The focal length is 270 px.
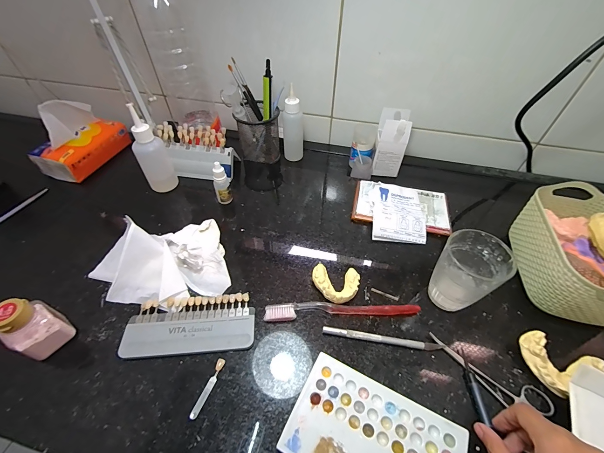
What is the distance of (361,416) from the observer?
26.3 centimetres

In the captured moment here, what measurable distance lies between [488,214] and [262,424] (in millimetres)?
673

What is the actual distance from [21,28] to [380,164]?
1051 mm

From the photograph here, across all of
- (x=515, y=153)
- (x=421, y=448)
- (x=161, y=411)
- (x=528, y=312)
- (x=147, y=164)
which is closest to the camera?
(x=421, y=448)

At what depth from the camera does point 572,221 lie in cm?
39.3

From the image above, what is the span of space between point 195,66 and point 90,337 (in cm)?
47.5

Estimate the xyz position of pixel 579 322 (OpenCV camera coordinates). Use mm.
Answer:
(333, 115, 328)

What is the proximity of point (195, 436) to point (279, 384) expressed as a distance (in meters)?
0.090

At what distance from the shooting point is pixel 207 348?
0.308m

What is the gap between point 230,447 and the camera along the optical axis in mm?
255

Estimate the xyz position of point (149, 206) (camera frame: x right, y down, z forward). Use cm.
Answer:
(-25.9, -3.4, 46.4)

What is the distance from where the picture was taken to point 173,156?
18.66 inches

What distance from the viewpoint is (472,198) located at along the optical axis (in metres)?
0.573

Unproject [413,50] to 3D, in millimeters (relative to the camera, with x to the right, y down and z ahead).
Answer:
(227, -360, 558)

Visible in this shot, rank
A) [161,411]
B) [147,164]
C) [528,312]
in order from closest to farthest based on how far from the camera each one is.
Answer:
[161,411], [528,312], [147,164]

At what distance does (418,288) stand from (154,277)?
13.94 inches

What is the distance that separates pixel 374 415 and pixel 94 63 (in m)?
1.486

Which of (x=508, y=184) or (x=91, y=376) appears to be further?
(x=508, y=184)

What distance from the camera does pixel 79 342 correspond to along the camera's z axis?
1.040ft

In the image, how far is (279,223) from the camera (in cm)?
44.4

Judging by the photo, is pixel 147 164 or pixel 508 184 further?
pixel 508 184

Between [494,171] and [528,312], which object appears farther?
[494,171]

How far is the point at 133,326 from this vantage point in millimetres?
324
